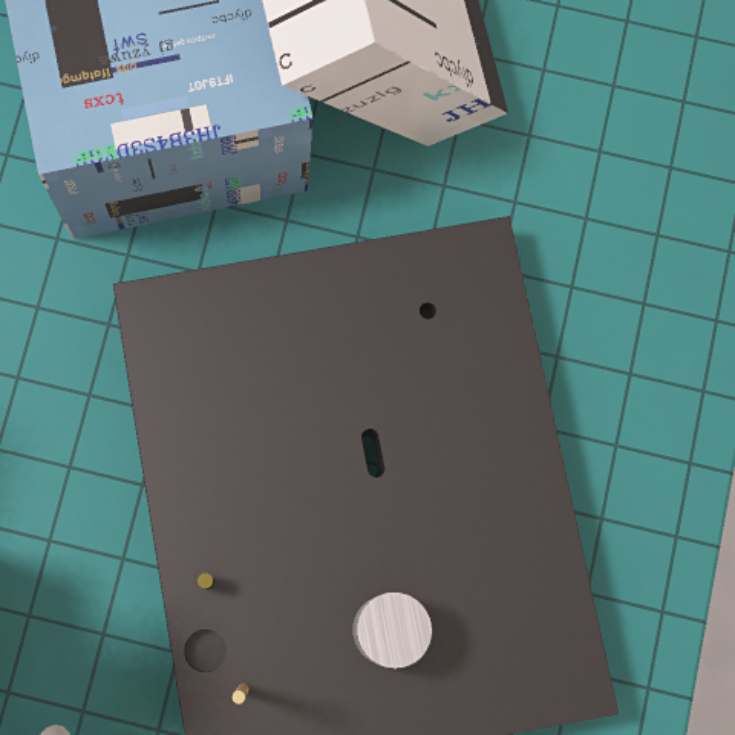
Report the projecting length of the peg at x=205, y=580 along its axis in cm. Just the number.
2

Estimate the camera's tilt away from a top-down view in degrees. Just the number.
12

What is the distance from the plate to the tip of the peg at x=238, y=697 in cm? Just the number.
7

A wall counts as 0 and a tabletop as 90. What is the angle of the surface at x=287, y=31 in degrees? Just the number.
57

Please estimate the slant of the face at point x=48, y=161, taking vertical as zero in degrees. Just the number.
90

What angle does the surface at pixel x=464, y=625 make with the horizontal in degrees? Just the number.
0

